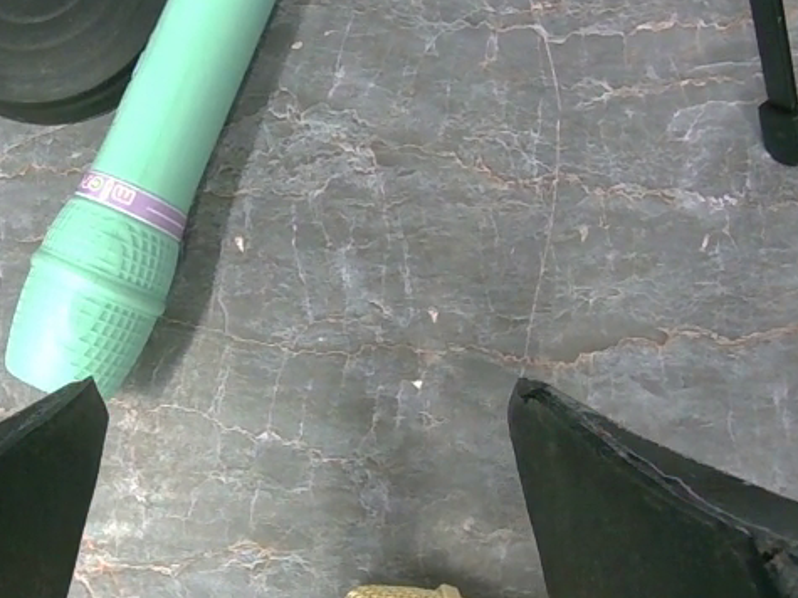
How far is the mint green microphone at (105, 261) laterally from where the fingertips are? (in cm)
left 6.2 centimeters
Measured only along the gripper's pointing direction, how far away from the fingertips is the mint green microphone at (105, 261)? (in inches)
2.8 inches
